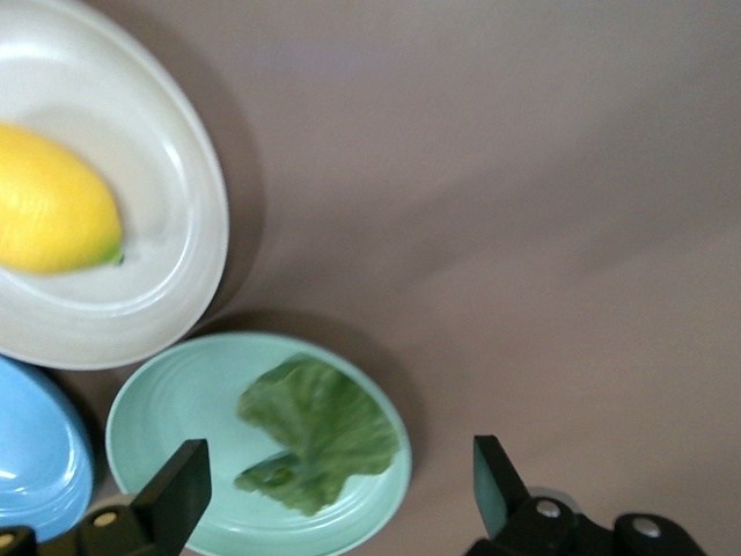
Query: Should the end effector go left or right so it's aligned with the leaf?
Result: left
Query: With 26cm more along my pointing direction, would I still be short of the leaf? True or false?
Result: false
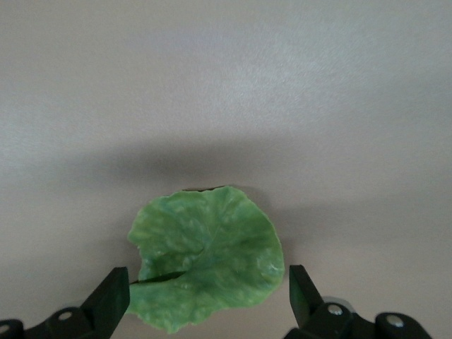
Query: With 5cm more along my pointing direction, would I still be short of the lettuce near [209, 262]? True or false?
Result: false
